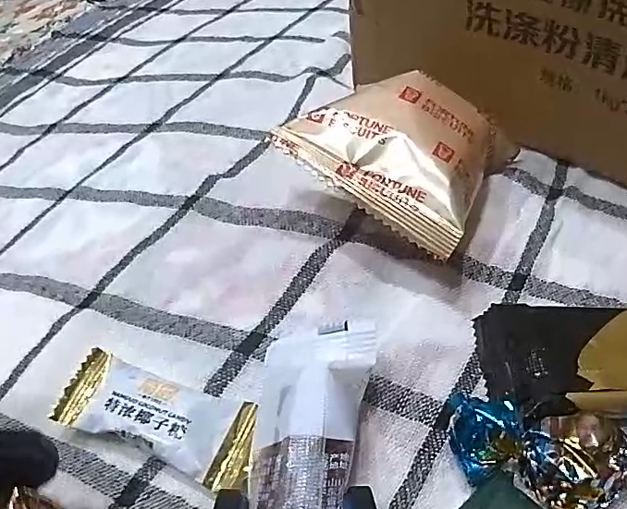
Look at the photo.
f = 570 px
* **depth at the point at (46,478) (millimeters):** 111
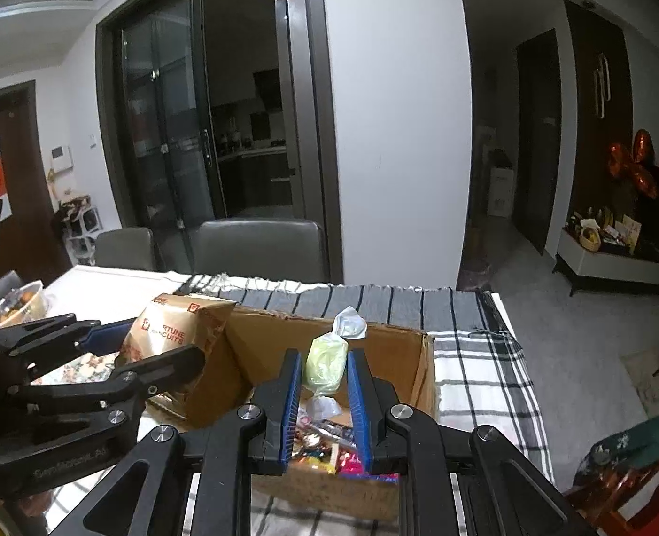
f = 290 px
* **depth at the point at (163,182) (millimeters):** 1590
